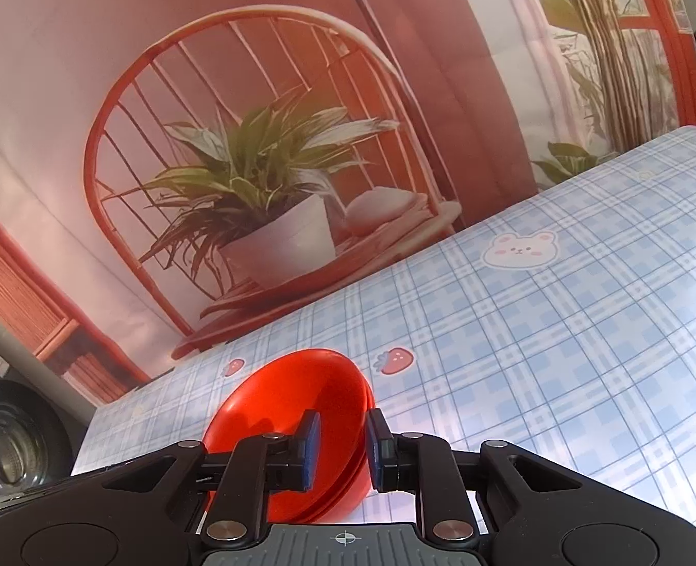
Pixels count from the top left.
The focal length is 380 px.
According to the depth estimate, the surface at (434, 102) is 40.2 centimetres from the camera.
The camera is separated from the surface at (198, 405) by 35.8 centimetres.
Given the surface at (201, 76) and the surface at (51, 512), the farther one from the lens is the surface at (201, 76).
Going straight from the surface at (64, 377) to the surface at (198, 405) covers 42.0 centimetres.
